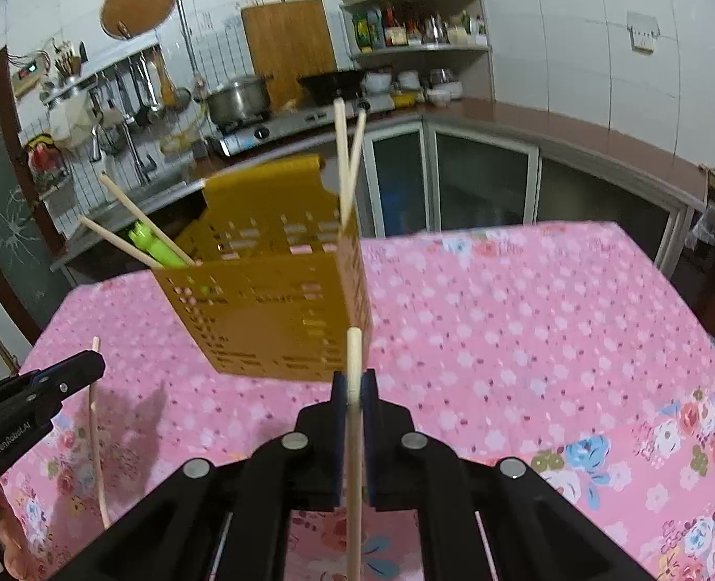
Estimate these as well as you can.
<question>Could you tell me how far apart the pink floral tablecloth located at (533, 318) and pixel (418, 152) really are?</question>
<answer>117.1 cm</answer>
<question>Range to the green utensil located at (156, 246)?</question>
<answer>20.8 cm from the camera.</answer>
<question>Give me the direct distance from the yellow perforated utensil holder located at (278, 308) to pixel (541, 111).</question>
<answer>I'd say 153.6 cm.</answer>
